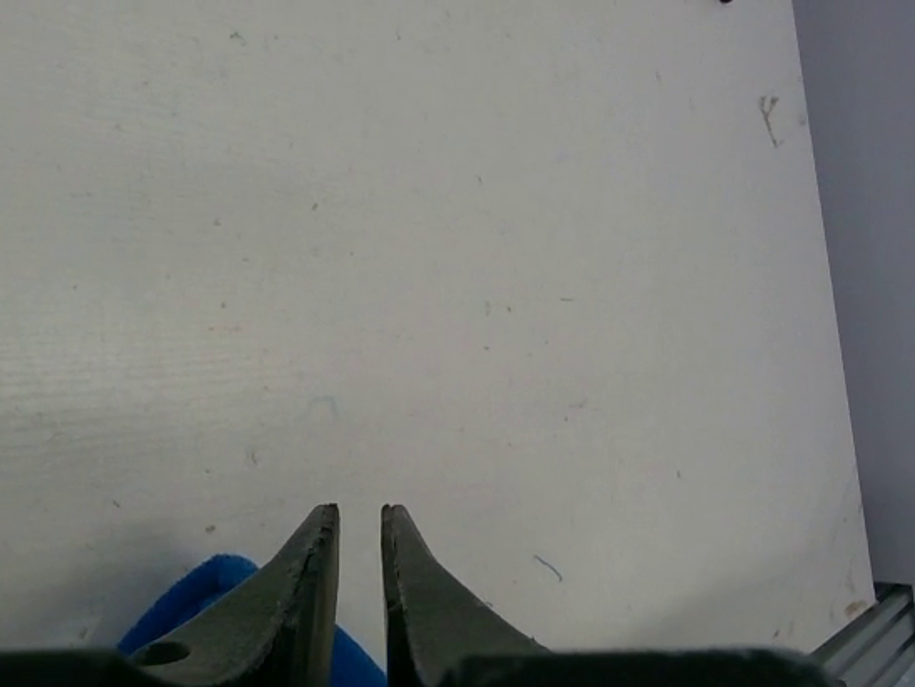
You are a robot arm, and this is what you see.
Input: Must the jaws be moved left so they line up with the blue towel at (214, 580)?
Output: yep
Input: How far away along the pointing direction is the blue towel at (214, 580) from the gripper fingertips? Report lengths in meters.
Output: 0.022 m
